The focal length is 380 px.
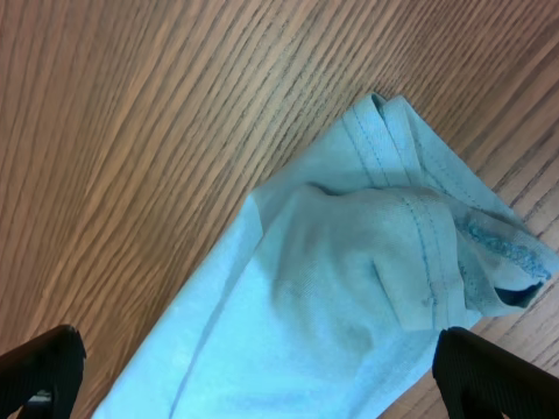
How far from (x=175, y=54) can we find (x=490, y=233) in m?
0.185

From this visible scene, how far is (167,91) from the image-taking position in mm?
211

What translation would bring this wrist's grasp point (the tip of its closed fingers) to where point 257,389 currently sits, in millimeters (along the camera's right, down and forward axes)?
(-9, 81, 147)

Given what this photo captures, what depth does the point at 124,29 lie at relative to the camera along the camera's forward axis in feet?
0.678

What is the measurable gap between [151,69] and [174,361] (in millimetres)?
187

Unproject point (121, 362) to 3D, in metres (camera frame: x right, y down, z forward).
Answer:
(-0.117, 0.113, 0.272)

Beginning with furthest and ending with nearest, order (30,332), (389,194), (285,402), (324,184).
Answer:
(30,332) → (285,402) → (324,184) → (389,194)

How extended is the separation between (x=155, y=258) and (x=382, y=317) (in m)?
0.143

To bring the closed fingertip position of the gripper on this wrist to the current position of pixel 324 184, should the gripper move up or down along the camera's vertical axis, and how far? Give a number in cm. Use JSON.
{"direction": "up", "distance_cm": 4.7}

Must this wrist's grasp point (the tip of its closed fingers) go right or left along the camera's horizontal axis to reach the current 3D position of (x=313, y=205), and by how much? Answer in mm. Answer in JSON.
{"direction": "right", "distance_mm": 21}

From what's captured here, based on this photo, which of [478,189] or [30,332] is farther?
[30,332]

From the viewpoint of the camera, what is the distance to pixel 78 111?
22.6 cm

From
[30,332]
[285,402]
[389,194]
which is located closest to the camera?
[389,194]

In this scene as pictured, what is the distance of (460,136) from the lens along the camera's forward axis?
0.186 metres

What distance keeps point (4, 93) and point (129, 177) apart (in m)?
0.103

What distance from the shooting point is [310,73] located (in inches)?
7.58

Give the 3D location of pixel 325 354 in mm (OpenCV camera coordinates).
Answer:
(24, 75, 198)

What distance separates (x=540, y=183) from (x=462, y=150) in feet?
0.126

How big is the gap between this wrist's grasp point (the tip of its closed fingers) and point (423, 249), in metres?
0.095

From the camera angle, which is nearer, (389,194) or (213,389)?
(389,194)

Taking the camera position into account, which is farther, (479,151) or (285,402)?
(285,402)

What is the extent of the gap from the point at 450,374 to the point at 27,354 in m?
0.093

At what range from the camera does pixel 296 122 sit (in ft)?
0.657

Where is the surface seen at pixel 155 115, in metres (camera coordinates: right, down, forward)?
(-0.072, -0.055, 0.216)

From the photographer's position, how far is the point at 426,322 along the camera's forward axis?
17.7 cm

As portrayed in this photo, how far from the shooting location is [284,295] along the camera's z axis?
7.39 inches

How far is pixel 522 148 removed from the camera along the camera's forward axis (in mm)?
182
